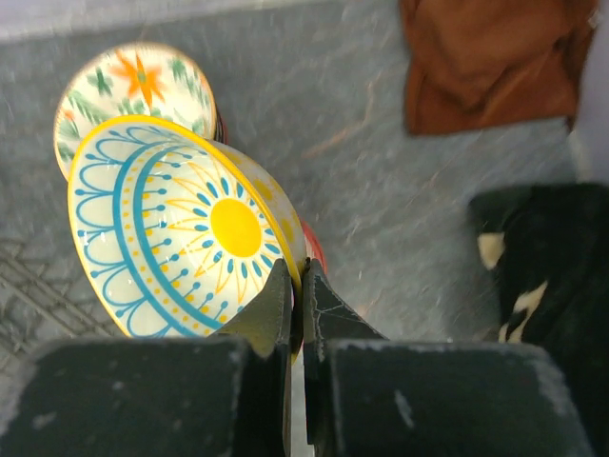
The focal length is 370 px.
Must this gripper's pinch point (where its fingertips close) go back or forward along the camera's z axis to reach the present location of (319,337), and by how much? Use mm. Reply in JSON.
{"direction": "back", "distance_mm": 74}

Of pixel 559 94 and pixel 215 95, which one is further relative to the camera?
pixel 559 94

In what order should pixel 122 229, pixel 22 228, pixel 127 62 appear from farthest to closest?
pixel 22 228
pixel 127 62
pixel 122 229

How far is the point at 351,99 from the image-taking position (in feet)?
1.265

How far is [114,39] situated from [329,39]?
0.219 meters

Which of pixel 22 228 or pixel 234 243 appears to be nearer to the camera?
pixel 234 243

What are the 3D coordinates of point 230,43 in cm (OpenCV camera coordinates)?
(-7.6, -19.2, 38.0)

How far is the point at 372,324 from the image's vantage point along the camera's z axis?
367 mm

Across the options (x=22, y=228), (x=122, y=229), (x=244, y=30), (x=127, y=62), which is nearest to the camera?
(x=122, y=229)

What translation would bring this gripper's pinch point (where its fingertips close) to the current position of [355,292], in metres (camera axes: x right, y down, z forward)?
(0.052, 0.046, 0.219)

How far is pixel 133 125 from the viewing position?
134 mm

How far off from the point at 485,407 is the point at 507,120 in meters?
0.434

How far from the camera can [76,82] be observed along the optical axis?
0.892ft

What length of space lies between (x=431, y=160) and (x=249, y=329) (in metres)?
0.352

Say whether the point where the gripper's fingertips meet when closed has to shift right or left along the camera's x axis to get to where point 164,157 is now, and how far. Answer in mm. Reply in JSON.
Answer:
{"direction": "left", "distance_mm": 61}

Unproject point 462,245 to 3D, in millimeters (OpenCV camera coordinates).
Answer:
(164, 16, 382)

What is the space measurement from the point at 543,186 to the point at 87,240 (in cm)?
39.9

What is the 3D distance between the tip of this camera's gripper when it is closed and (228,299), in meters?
0.061

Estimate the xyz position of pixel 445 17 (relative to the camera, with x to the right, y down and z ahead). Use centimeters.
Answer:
(14.2, -21.3, 37.0)

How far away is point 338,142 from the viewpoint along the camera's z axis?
380mm

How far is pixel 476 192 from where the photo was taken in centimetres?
38.8

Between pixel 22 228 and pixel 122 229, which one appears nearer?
pixel 122 229

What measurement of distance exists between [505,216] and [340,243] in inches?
6.55

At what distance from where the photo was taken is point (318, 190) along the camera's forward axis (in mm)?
374

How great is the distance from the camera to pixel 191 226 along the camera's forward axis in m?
0.192

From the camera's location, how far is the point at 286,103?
37.9cm

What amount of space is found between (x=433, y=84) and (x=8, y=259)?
45.1 cm
